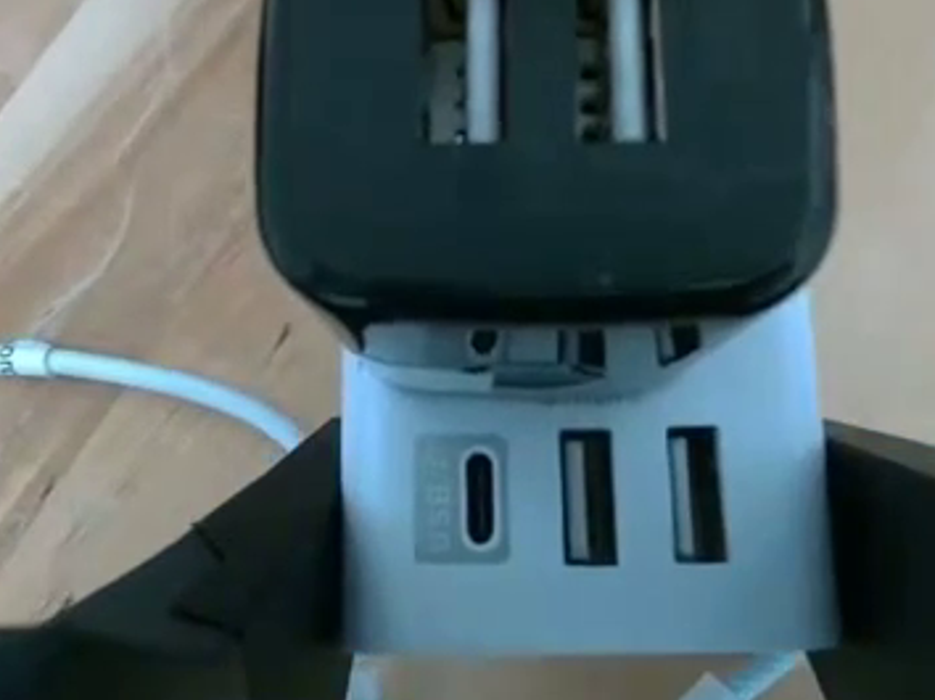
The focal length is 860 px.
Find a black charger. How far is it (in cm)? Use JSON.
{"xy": [542, 77], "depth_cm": 5.6}
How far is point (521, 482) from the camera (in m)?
0.082
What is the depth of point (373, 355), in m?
0.069
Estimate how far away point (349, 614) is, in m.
0.080
